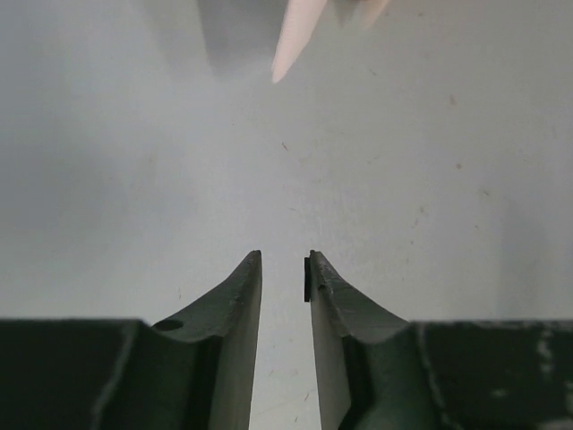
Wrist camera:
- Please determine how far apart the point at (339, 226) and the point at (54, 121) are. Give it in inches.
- 7.3 in.
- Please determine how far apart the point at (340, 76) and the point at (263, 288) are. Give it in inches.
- 6.0 in.
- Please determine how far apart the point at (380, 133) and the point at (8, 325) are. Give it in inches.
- 9.7 in.
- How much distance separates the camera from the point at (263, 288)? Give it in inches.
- 9.5 in.
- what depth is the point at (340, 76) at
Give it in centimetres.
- 23.5 cm.
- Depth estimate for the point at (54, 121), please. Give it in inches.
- 7.4 in.
